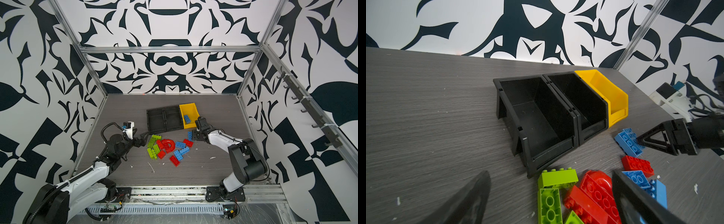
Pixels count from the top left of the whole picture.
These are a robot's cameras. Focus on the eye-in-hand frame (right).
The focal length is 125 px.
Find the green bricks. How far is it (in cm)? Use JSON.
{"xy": [557, 177], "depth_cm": 21.0}
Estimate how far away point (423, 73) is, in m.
0.315
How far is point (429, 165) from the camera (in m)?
0.196
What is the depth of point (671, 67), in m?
0.612
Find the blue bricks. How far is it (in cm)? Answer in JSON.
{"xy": [628, 141], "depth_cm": 33.6}
